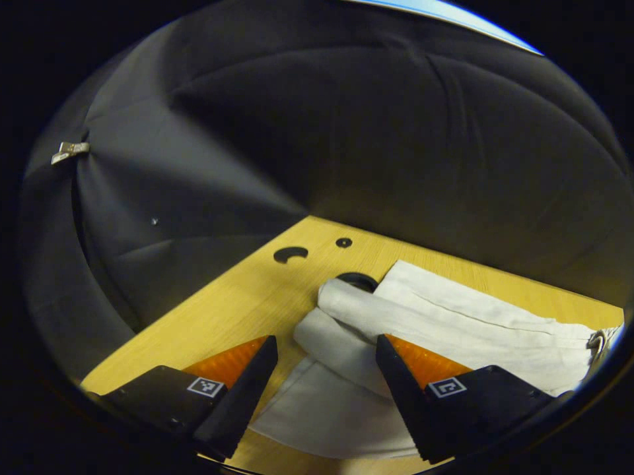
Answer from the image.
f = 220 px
less depth (the surface at (382,150) vs the surface at (407,383)): the surface at (407,383)
the surface at (369,167) camera depth: 8.8 inches
the surface at (376,161) camera depth: 8.4 inches
distance camera to the surface at (450,175): 7.1 inches
camera-to-surface at (251,348) distance: 4.5 inches
camera depth of the surface at (491,289): 7.7 inches
distance from the surface at (369,167) to the surface at (251,348): 9.0 inches
the surface at (382,150)–the surface at (407,383) distance: 8.9 inches
